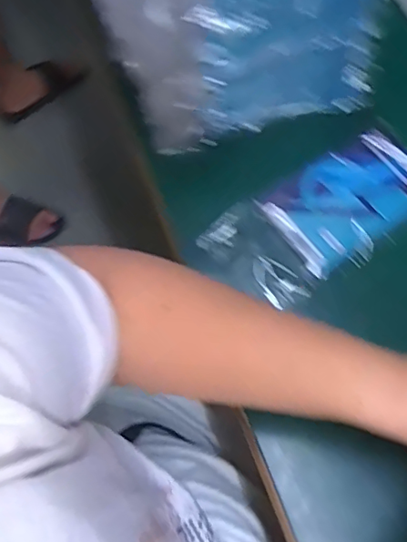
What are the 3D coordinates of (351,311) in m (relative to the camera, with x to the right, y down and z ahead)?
(0.137, 0.038, 0.474)

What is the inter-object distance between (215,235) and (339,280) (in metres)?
0.128

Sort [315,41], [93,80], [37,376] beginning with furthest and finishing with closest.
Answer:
1. [93,80]
2. [315,41]
3. [37,376]

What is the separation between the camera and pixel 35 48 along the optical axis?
1.405 meters

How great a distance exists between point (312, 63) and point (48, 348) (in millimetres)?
305

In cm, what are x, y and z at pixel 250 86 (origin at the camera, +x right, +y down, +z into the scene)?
(3.8, -14.4, 41.9)

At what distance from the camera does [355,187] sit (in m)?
0.429

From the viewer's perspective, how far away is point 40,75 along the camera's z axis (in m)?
1.537

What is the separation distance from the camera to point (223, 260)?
0.419m

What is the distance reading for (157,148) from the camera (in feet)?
1.521

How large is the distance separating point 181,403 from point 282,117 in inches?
11.41

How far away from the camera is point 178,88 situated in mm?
418

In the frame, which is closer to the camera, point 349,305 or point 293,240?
point 293,240

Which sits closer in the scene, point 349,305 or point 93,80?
point 349,305

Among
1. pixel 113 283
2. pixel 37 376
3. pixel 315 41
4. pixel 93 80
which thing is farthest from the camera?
pixel 93 80

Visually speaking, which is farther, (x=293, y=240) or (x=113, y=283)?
(x=293, y=240)

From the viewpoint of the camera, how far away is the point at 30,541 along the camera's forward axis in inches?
7.74

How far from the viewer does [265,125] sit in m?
0.471

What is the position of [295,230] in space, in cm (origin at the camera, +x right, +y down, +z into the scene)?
(7.3, -3.2, 41.3)

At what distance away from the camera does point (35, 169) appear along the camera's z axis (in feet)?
5.229

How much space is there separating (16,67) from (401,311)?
1.183 metres

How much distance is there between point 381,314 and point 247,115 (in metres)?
0.213

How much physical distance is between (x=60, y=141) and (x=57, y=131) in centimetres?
3.7
